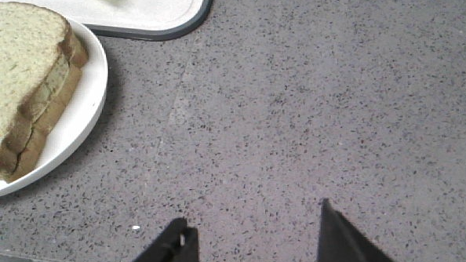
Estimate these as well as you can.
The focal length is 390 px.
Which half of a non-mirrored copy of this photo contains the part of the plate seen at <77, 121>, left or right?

left

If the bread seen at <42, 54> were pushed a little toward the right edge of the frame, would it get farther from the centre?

no

